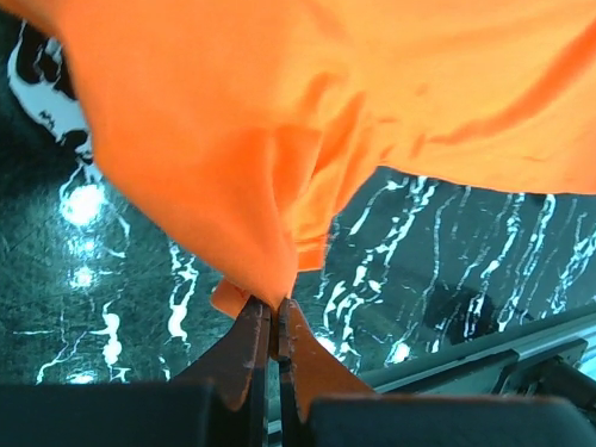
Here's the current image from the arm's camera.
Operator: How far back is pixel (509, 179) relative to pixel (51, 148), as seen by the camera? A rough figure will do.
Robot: 7 in
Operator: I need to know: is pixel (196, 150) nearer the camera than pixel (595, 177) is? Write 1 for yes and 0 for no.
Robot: 1
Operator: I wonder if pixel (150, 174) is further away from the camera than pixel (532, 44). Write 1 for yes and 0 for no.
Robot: 0
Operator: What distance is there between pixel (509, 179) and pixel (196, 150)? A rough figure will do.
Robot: 10 in
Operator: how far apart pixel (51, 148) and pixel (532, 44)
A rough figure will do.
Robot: 11 in
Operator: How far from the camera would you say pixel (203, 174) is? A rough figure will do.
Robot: 7 in
